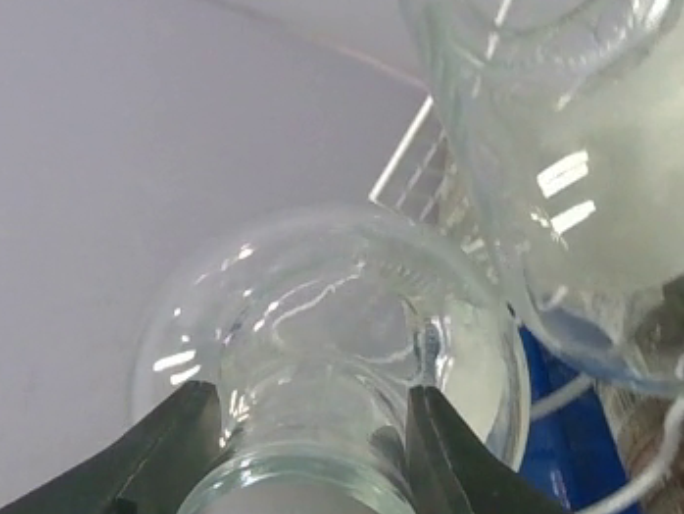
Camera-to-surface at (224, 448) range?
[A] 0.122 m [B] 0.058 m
[A]
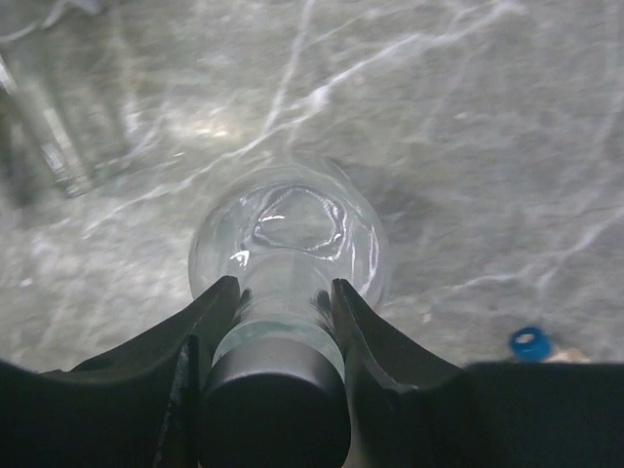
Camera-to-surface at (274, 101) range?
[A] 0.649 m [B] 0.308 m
[B]
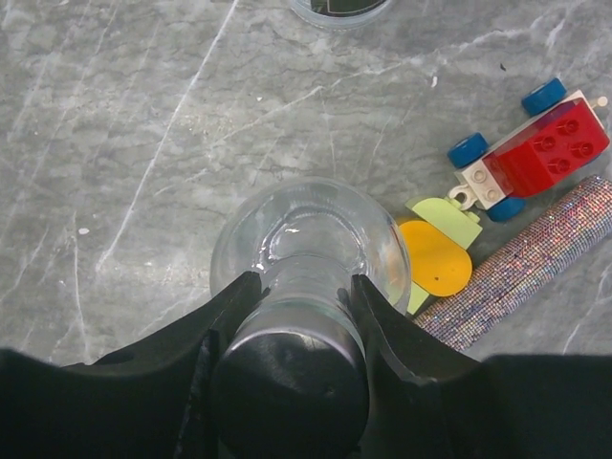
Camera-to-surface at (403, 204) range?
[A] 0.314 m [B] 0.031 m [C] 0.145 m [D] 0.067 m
[A]
